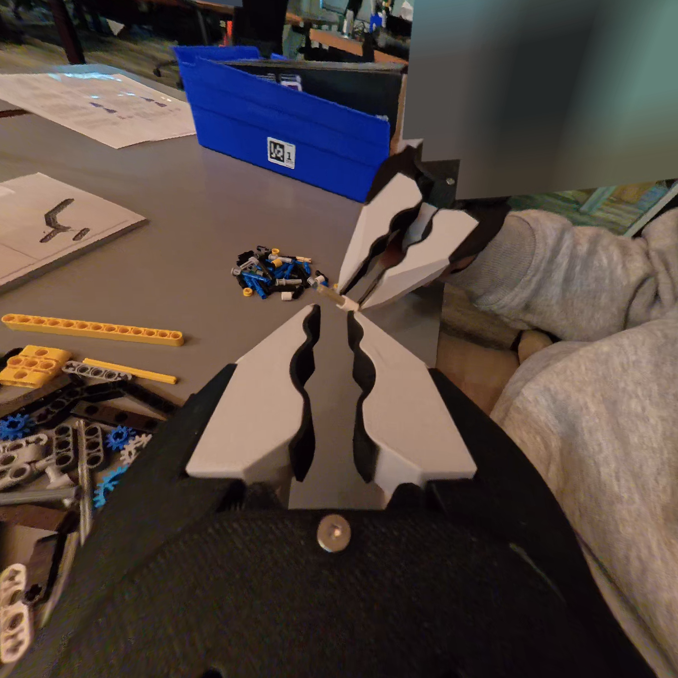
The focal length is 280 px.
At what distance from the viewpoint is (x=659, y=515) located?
12.6 cm

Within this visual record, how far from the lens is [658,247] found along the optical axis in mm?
261

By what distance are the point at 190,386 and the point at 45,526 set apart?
85 millimetres

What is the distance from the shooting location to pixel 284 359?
0.10 metres

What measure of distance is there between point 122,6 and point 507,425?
2.63 m

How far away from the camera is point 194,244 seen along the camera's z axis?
0.28 meters

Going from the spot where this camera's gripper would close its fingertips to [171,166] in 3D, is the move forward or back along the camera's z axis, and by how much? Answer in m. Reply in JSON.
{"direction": "forward", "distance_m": 0.213}

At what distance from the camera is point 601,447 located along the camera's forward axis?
14.2cm

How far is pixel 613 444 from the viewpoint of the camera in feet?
0.47

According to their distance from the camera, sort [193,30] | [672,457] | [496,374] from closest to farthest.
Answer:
[672,457] < [496,374] < [193,30]

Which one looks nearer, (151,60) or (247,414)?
(247,414)

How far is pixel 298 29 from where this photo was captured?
3.18 m

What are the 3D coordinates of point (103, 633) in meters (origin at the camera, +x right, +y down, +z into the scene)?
(-0.033, 0.041, 0.040)

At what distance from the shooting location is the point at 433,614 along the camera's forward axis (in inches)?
1.63

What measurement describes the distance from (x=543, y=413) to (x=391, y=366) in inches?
5.29

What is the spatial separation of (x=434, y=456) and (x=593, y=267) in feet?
1.02

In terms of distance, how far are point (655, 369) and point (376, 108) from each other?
1.311 ft

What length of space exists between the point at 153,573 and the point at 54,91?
70.0 centimetres

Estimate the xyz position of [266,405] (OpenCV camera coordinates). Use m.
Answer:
(-0.021, 0.019, 0.080)

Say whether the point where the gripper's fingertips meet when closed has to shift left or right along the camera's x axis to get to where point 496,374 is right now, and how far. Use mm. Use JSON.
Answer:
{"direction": "right", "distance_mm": 144}

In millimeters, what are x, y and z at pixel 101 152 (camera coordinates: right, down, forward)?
(-292, -229, 349)

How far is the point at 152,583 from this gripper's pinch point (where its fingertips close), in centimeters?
12.4

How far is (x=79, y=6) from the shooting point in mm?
3340

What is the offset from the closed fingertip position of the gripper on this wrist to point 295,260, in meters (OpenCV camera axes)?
(-0.044, -0.065, 0.135)

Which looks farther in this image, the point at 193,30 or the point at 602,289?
the point at 193,30

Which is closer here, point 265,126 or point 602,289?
point 602,289

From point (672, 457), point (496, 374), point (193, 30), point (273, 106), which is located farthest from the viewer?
point (193, 30)
